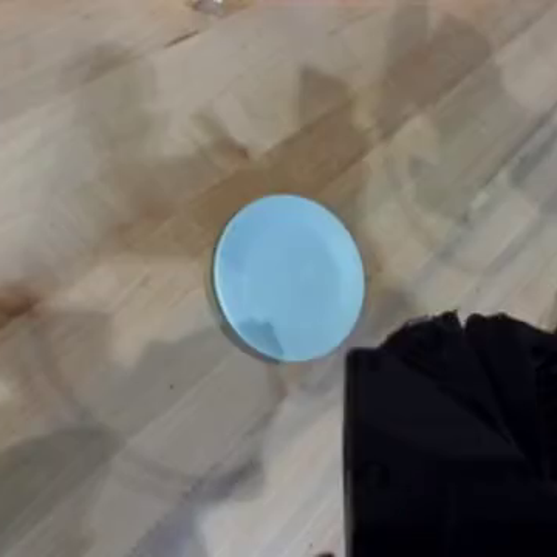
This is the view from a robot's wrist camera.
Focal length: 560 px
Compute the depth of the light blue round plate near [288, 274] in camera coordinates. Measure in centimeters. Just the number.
38.5
